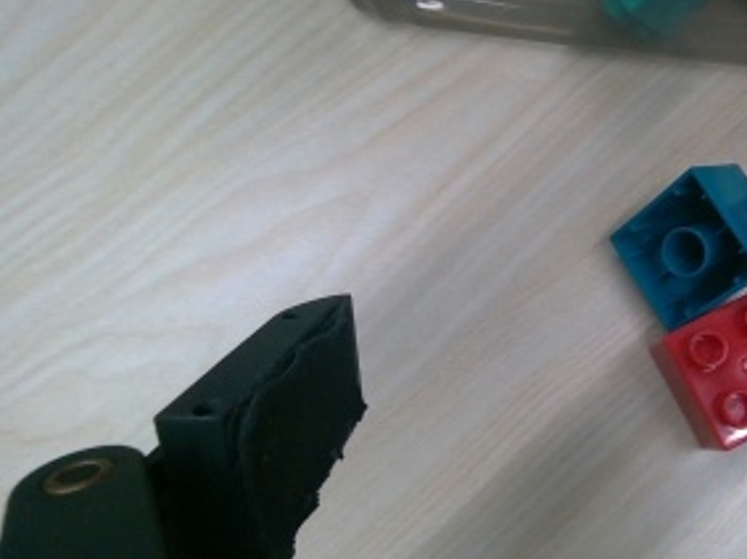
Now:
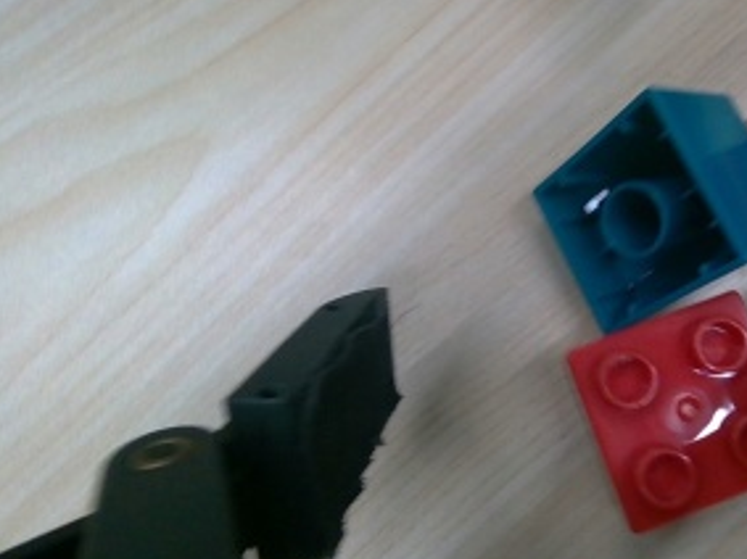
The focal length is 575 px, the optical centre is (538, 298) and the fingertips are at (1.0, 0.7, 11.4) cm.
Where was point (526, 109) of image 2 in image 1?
[596, 173]
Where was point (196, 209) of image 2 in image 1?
[363, 243]
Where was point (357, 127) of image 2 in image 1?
[477, 185]
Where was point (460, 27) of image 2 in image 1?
[546, 115]
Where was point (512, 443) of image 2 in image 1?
[598, 404]
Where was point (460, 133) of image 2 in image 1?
[550, 190]
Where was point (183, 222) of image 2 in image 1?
[354, 253]
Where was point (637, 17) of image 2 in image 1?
[671, 108]
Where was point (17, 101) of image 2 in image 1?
[232, 170]
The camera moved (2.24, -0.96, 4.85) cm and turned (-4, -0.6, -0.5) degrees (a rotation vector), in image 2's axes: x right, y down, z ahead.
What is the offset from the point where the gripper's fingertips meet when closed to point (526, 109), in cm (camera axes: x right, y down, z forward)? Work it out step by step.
Same point in image 1: (596, 173)
Lens distortion: small
Corrected for the turn = (596, 173) rotated by (4, 0.6, 0.5) degrees = (604, 131)
Parallax in x = 604 − 526 = 78 px
Pixels from centre = 604 − 538 = 66 px
Depth = (focal length × move right − pixels from centre × move ahead) ÷ parallax = (575 × 2.24 − 66 × 4.85) ÷ 78 = (1288 − 320.1) ÷ 78 = 967.9 ÷ 78 = 12.4 cm
Right of the camera = (x − centre x) × depth ÷ focal length = (526 − 538) × 12.4 ÷ 575 = -0.3 cm
Down from the camera = (y − centre y) × depth ÷ focal length = (109 − 298) × 12.4 ÷ 575 = -4.1 cm
Offset = (right, down, depth) − fingertips = (-0.3, -4.1, 12.4) − (1.0, 0.7, 11.4) = (-1.3, -4.8, 1.0) cm
If I closed now, would that point be between the fingertips? no
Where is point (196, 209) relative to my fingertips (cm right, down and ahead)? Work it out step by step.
Same point in image 1: (363, 243)
Lens distortion: small
Corrected for the turn = (363, 243) rotated by (4, 0.6, 0.5) degrees = (369, 201)
Parallax in x = 369 − 196 = 173 px
Pixels from centre = 369 − 538 = -169 px
Depth = (focal length × move right − pixels from centre × move ahead) ÷ parallax = (575 × 2.24 − (-169) × 4.85) ÷ 173 = (1288 − (-819.65)) ÷ 173 = 2107.65 ÷ 173 = 12.2 cm
Right of the camera = (x − centre x) × depth ÷ focal length = (196 − 538) × 12.2 ÷ 575 = -7.3 cm
Down from the camera = (y − centre y) × depth ÷ focal length = (209 − 298) × 12.2 ÷ 575 = -1.9 cm
Offset = (right, down, depth) − fingertips = (-7.3, -1.9, 12.2) − (1.0, 0.7, 11.4) = (-8.3, -2.6, 0.8) cm
If I closed now, would that point be between the fingertips? no
